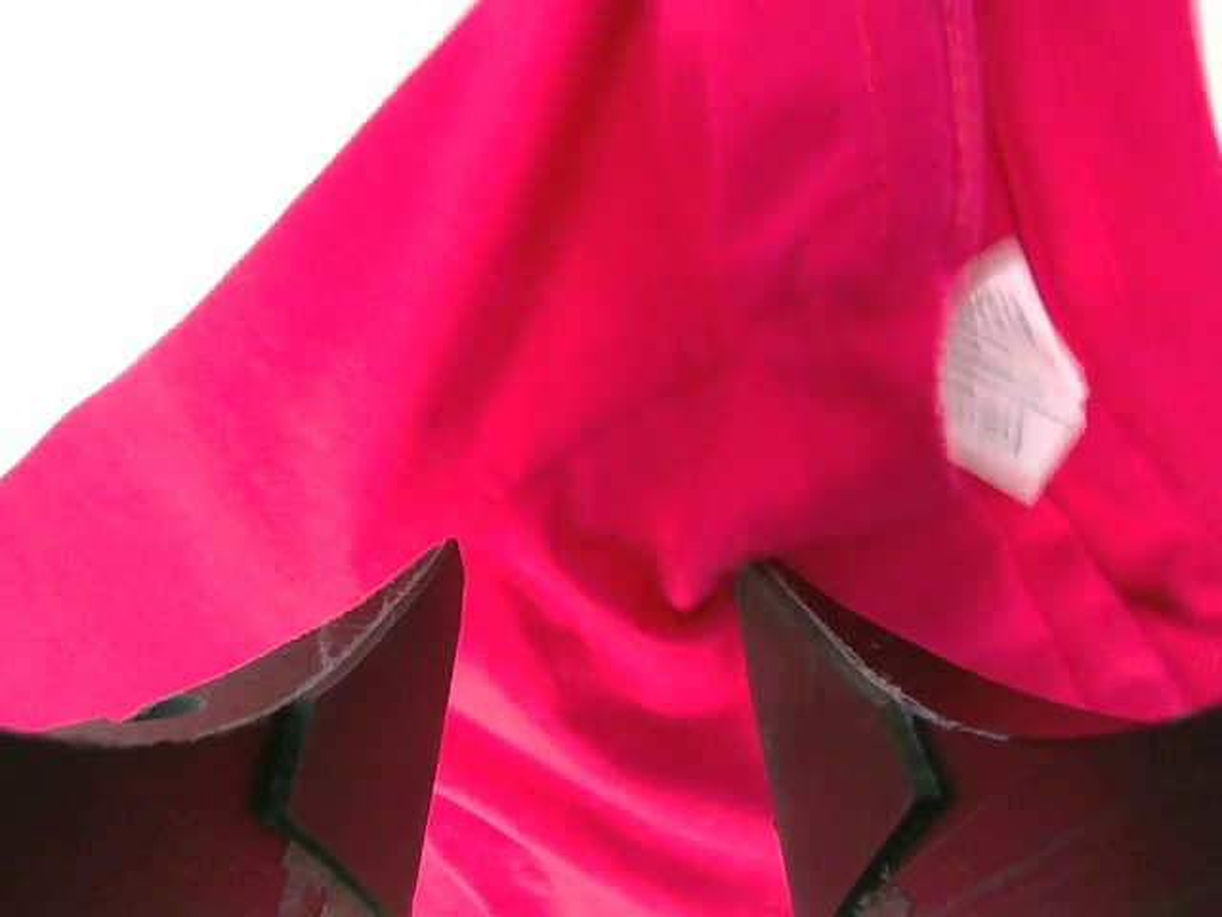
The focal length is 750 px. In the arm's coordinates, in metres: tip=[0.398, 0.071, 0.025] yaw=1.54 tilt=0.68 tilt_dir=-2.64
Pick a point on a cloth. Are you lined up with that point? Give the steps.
Cloth: pixel (596, 323)
Where the gripper would land if it went straight down: (601, 560)
Gap right in the image ≈ -0.001 m
Gap up in the image ≈ 0.047 m
Image right, in the arm's axes = (cos(yaw), sin(yaw)) = (cos(1.54), sin(1.54)) = (0.031, 1.000)
Image up, in the arm's axes = (-sin(yaw), cos(yaw)) = (-1.000, 0.031)
Move = gap right × image right + gap up × image up = -0.001 × (0.031, 1.000) + 0.047 × (-1.000, 0.031) = (-0.047, 0.000) m
Goal = tip + move = (0.398, 0.071) + (-0.047, 0.000) = (0.351, 0.071) m
Distance to move = √((-0.047)² + 0.000²) = 0.047 m
Lined up (within 0.02 m)? 0.047 ≥ 0.02, so no
